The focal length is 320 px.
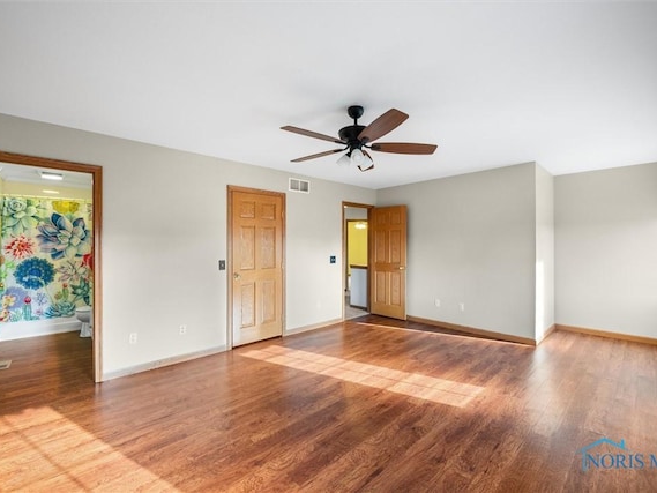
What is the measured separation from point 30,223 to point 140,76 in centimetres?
425

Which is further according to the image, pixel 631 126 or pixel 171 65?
pixel 631 126

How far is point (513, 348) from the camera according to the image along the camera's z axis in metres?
4.15

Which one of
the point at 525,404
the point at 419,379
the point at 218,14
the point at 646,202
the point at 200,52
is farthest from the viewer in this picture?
the point at 646,202

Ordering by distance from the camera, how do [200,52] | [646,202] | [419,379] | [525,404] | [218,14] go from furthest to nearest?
[646,202], [419,379], [525,404], [200,52], [218,14]

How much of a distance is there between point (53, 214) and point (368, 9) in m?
5.70

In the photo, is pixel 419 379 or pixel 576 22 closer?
pixel 576 22

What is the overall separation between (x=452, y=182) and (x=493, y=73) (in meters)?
3.17

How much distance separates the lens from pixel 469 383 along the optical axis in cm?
309

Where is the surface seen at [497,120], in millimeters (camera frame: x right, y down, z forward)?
(1520, -1135, 2879)

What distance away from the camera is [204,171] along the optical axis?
4.00 metres

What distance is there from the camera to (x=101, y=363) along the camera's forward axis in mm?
3226

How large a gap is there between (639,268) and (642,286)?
25cm

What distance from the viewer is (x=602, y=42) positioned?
5.84 feet

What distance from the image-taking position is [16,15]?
164 centimetres

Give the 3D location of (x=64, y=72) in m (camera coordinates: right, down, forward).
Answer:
(-1.72, -1.14, 2.14)

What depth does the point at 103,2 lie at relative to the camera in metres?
1.54

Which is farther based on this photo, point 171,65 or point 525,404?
point 525,404

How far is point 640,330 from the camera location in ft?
14.3

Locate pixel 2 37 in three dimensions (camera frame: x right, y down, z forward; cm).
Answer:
(-177, -114, 180)

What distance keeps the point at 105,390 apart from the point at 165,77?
276cm

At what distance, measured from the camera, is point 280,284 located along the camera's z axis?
15.6ft

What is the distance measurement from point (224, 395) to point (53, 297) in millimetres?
3969
